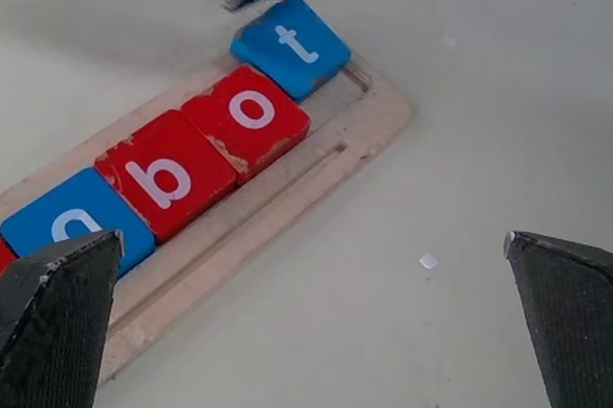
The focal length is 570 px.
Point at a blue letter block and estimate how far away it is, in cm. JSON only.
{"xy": [288, 43], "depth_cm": 19.0}
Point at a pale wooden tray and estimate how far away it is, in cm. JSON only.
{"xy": [357, 111], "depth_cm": 19.6}
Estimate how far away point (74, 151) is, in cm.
17.4
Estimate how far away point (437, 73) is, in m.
0.210
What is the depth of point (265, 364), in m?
0.154
